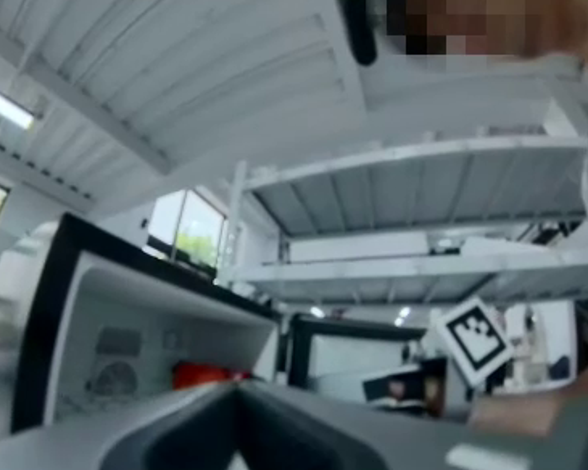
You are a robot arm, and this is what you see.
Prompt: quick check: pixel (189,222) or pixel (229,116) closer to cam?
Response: pixel (229,116)

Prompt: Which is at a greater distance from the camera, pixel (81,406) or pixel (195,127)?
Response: pixel (195,127)

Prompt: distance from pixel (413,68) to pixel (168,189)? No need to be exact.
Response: about 2.5 meters

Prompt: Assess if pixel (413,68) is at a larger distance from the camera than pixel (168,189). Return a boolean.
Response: false

